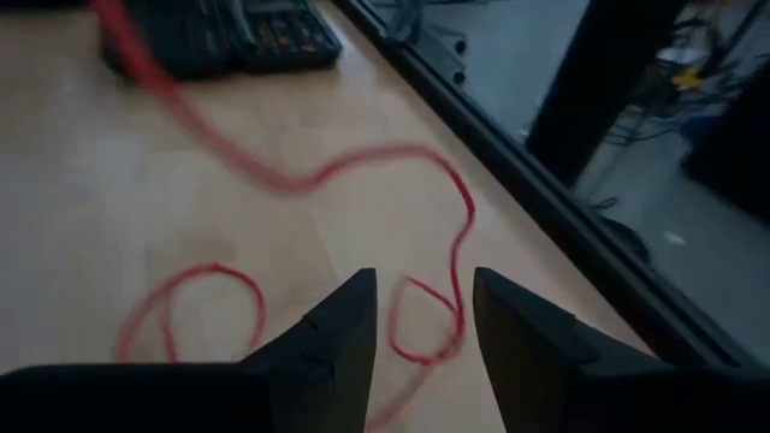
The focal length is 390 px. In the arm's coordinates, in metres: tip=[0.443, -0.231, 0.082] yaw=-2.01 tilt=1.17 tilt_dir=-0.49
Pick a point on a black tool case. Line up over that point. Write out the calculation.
Black tool case: pixel (212, 37)
Going straight down, the gripper lands at: (390, 397)
Error right in the image: about -0.155 m
Error up in the image: about 0.278 m
Image right, in the arm's axes = (cos(yaw), sin(yaw)) = (cos(-2.01), sin(-2.01)) = (-0.425, -0.905)
Image up, in the arm's axes = (-sin(yaw), cos(yaw)) = (0.905, -0.425)
Move = error right * image right + error up * image up = -0.155 * (-0.425, -0.905) + 0.278 * (0.905, -0.425) = (0.317, 0.022) m
New position = tip + move = (0.443, -0.231) + (0.317, 0.022) = (0.760, -0.209) m
Distance to move = sqrt(0.317^2 + 0.022^2) = 0.318 m
Lined up to begin with (within 0.02 m)? 0.318 >= 0.02, so no
